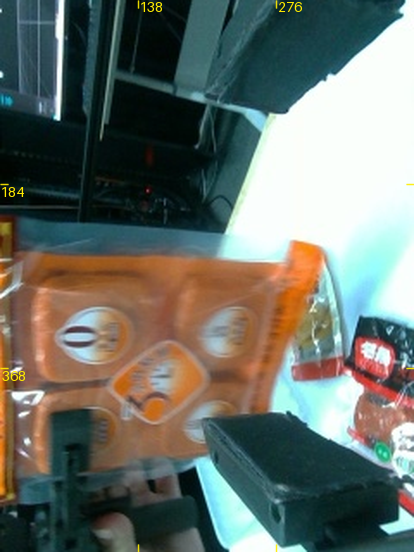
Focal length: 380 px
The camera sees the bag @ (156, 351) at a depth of 22 cm.
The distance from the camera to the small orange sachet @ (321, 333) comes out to 41 cm.
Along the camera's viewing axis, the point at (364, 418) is 34 cm out.
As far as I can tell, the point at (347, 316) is 40 cm from the camera.
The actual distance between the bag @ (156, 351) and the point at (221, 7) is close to 182 cm.
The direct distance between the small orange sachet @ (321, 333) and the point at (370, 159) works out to 19 cm.
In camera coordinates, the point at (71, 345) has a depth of 20 cm.
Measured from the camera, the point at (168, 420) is 24 cm away.
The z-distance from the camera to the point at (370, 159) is 38 cm.
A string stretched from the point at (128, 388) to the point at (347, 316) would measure 26 cm.
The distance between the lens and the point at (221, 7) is 162 cm.
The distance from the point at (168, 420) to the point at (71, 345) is 8 cm.
